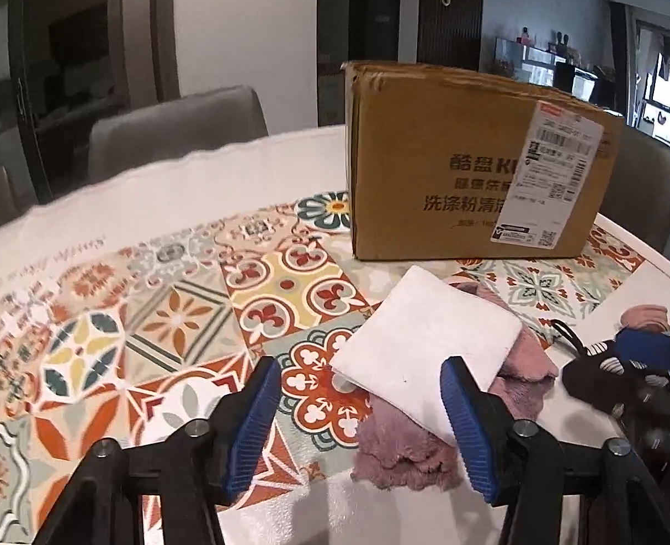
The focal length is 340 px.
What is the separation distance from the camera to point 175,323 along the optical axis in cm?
23.1

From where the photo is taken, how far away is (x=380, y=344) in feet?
0.571

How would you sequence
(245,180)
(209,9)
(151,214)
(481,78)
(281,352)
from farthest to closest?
(209,9)
(245,180)
(151,214)
(481,78)
(281,352)

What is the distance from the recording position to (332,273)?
0.272m

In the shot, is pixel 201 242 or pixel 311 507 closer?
pixel 311 507

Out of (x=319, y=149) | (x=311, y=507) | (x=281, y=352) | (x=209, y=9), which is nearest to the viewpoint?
(x=311, y=507)

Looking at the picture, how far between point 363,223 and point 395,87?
0.343 ft

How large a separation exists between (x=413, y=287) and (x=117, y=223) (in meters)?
0.378

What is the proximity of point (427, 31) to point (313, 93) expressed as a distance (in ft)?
4.795

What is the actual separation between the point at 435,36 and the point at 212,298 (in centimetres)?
270.8

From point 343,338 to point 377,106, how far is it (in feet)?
0.498

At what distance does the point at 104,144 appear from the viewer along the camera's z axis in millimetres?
511

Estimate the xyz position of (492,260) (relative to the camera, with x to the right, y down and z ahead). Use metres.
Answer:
(0.140, -0.011, 0.280)

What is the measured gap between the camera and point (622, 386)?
13.9 centimetres

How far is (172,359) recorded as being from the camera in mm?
204

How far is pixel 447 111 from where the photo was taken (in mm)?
198

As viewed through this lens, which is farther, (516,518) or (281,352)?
(281,352)

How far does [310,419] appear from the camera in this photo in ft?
0.562

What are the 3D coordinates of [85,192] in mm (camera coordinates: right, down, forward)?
(-450, -142, 475)

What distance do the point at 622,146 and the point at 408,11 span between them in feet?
8.073

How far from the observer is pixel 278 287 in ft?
0.851

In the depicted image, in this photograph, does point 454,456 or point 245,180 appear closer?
point 454,456

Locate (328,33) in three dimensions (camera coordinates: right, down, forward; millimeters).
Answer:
(-123, -2676, 3132)
